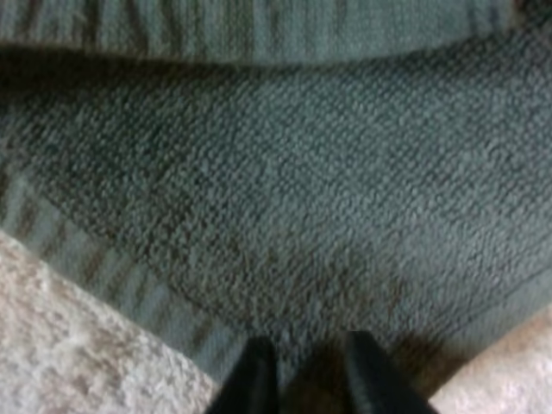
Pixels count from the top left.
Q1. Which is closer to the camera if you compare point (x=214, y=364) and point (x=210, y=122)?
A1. point (x=210, y=122)

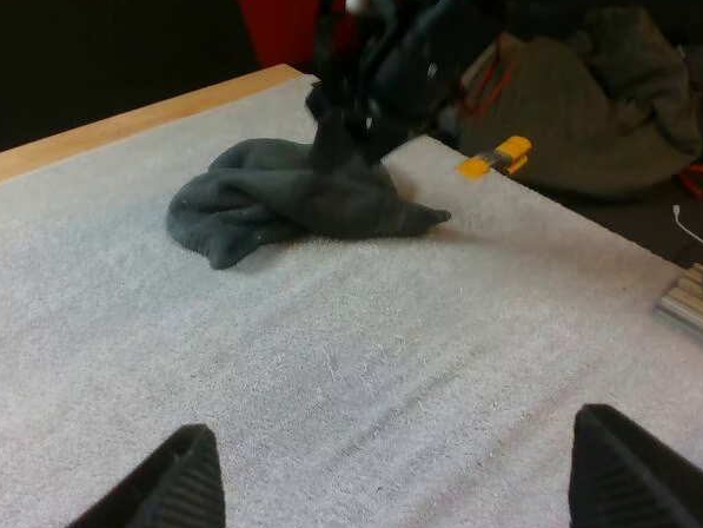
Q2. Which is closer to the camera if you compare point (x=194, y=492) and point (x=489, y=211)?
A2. point (x=194, y=492)

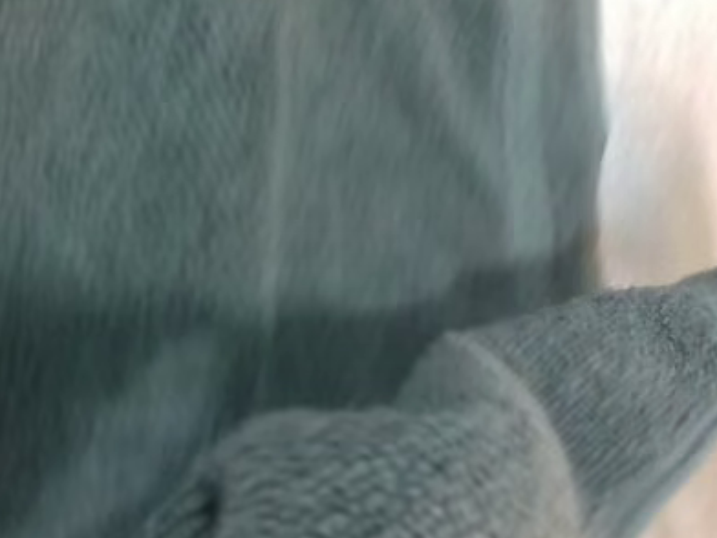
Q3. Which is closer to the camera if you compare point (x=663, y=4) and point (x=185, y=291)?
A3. point (x=185, y=291)

